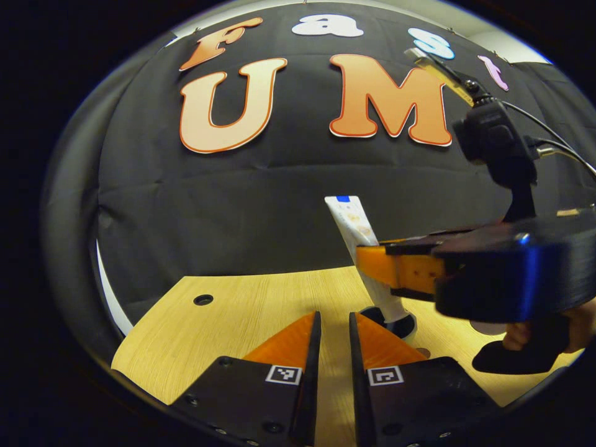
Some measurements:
1. Could you estimate how far the point at (333, 377) is from the camera?
around 196 millimeters
2. Given 300 millimeters, is the point at (268, 218) nearer the camera than that?
no
3. Which is at less depth: the point at (271, 322) or the point at (243, 275)?
the point at (271, 322)
